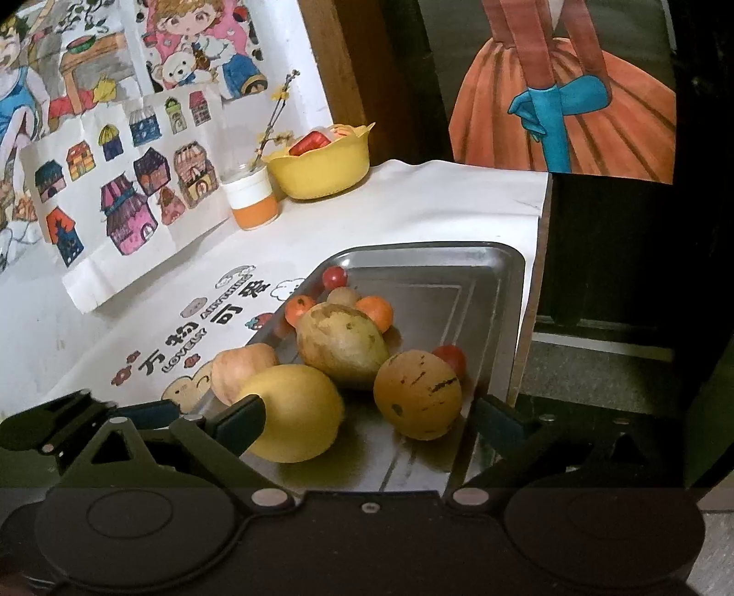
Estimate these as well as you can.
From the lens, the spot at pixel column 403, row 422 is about 166mm away.
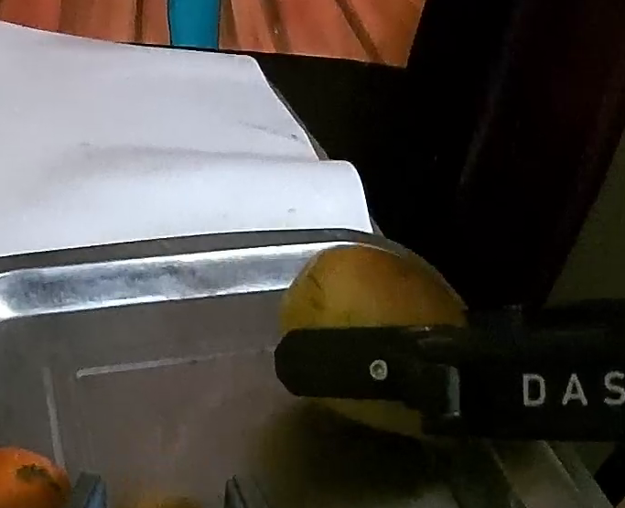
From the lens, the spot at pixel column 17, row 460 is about 155mm away.
